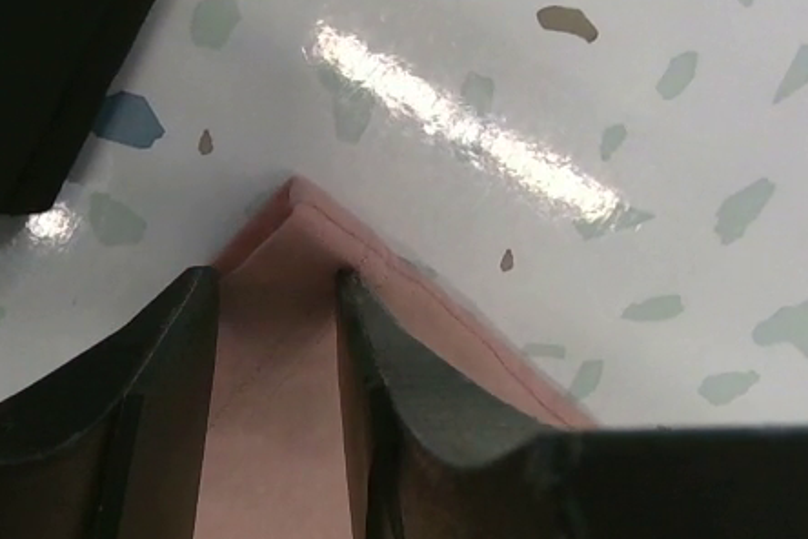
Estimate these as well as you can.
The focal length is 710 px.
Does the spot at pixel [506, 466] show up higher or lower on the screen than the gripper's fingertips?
lower
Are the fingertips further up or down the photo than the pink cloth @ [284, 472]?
up
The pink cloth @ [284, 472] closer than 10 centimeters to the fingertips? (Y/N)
Y
